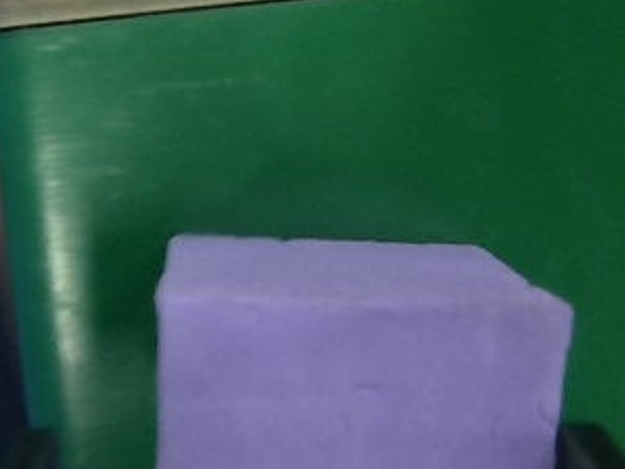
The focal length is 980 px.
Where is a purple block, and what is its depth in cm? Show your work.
Pixel: (361, 393)
Edge pixels: (159, 428), (553, 442)
Span in pixels = sqrt((553 - 159)**2 + (442 - 428)**2) = 394 px
Real span ~ 5.8 cm
Depth = focal length * real span / span in pixels = 980 * 5.8 / 394 = 14.4 cm
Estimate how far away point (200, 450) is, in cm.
14.7
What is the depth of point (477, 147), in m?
0.196
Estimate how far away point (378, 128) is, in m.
0.196
